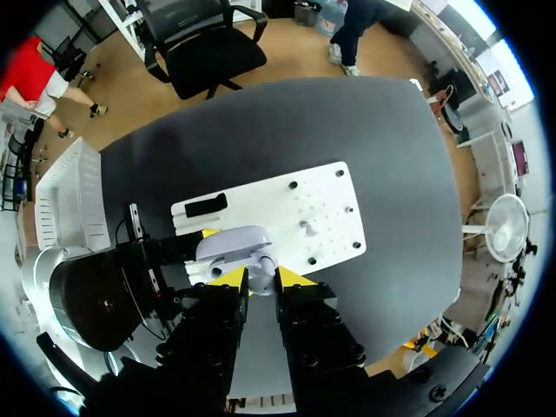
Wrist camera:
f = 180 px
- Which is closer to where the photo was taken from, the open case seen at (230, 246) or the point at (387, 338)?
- The open case seen at (230, 246) is closer to the camera.
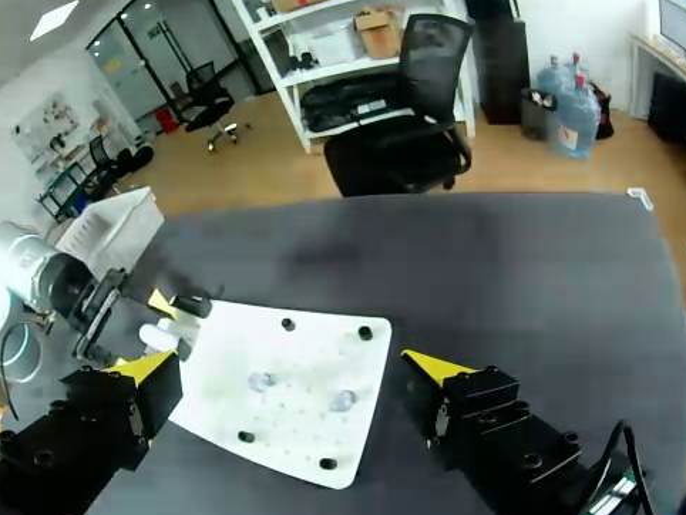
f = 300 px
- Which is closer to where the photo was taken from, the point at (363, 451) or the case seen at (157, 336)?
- The point at (363, 451) is closer to the camera.
